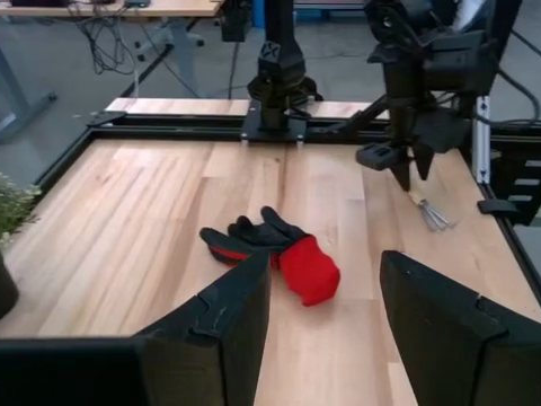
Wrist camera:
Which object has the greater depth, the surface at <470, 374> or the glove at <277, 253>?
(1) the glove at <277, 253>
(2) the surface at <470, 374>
(1) the glove at <277, 253>
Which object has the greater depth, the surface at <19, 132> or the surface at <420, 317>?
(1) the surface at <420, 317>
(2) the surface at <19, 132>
(2) the surface at <19, 132>
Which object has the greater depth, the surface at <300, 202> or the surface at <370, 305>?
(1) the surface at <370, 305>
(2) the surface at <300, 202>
(2) the surface at <300, 202>
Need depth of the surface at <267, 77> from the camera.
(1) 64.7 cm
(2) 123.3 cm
(1) 64.7 cm
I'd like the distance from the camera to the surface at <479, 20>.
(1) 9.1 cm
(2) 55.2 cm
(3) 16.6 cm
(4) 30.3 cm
(2) 55.2 cm
